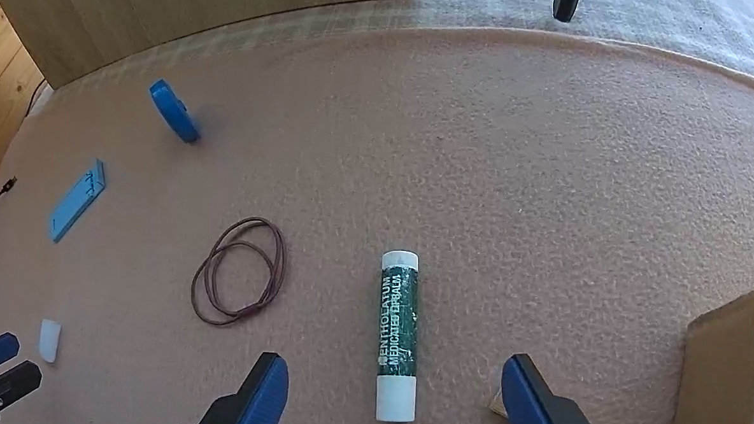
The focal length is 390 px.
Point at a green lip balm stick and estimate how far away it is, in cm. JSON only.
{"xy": [399, 335], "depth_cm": 15.3}
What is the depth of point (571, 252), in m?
0.164
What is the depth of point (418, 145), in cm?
20.0
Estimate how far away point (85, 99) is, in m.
0.333
